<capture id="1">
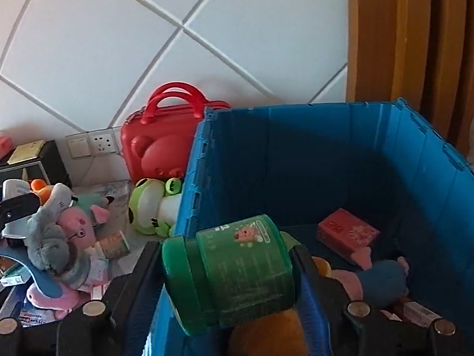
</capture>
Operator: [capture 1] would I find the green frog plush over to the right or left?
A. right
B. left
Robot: B
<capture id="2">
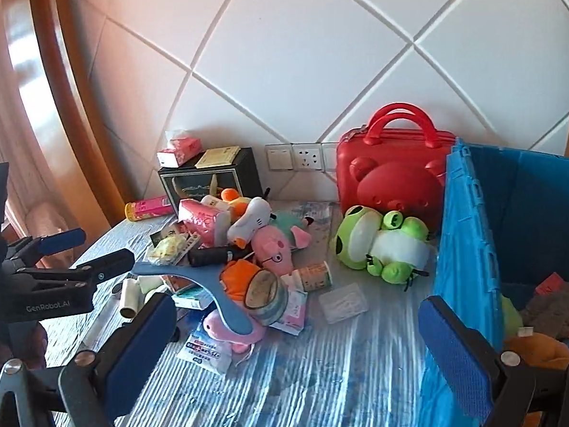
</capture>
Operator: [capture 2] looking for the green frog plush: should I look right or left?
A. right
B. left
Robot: A
